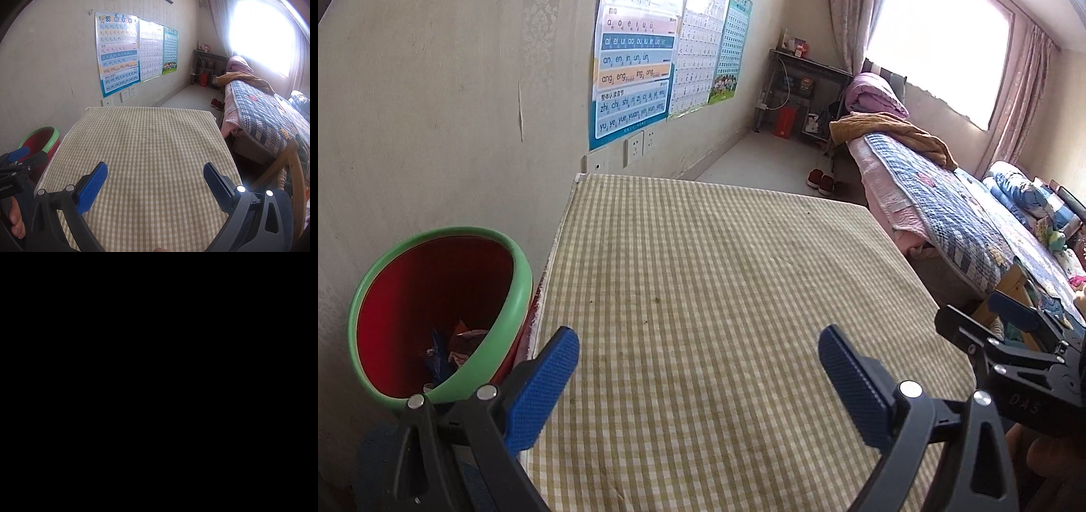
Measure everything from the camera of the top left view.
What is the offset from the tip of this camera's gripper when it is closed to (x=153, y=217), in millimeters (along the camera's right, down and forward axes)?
(-5, 124, 50)

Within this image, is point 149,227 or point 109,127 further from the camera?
point 109,127

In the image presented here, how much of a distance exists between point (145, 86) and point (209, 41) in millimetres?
2039

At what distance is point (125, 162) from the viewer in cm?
27.8

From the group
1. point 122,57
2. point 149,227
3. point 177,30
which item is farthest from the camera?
point 177,30

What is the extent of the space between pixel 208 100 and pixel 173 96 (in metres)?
0.533

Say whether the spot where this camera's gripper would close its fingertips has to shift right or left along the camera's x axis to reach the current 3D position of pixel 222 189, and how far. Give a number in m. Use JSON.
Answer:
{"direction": "right", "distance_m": 0.047}

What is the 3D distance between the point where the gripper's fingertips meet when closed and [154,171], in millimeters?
144

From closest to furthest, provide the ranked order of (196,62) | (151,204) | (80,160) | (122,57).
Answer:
(151,204), (80,160), (122,57), (196,62)

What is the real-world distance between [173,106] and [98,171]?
4.674ft

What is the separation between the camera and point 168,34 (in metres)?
1.010

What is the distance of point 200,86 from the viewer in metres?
2.167

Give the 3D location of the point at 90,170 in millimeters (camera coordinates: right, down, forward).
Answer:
(-159, 99, 252)

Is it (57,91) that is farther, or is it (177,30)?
(177,30)

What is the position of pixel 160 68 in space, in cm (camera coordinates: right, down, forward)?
(6.1, -67.3, 117.1)

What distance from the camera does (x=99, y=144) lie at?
0.323 metres

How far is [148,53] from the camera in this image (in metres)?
0.904

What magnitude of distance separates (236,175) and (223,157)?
6.4 centimetres

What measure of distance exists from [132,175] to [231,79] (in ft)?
4.605

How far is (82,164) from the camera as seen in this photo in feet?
0.861

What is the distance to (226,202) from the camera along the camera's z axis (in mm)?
59

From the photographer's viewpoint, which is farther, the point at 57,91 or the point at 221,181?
the point at 57,91

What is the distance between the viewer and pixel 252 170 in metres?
0.425

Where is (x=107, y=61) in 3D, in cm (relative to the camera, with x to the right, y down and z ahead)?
(-30.6, -43.8, 62.0)

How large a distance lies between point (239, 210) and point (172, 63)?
5.180ft

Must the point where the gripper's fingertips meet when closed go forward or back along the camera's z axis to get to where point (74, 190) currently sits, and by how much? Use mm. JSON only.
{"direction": "back", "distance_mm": 69}

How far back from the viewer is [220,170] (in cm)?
25.4
